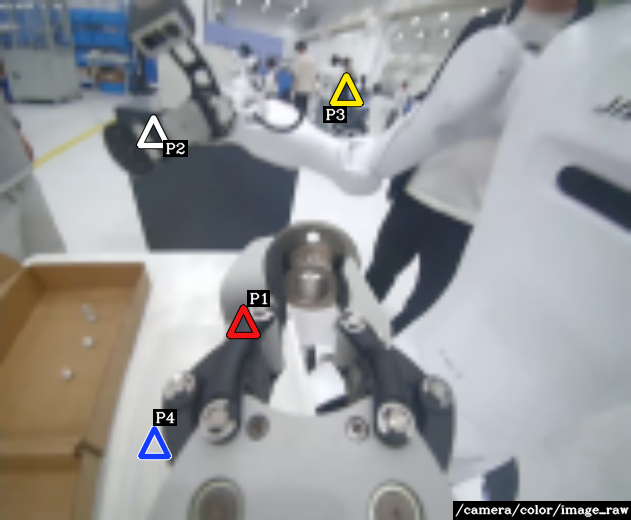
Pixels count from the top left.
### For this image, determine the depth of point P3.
4676 millimeters

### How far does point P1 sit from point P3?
5868 millimeters

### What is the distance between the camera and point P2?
262 millimeters

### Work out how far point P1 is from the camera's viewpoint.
88 millimeters

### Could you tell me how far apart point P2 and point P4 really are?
405 millimeters

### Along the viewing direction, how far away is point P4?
308 millimeters

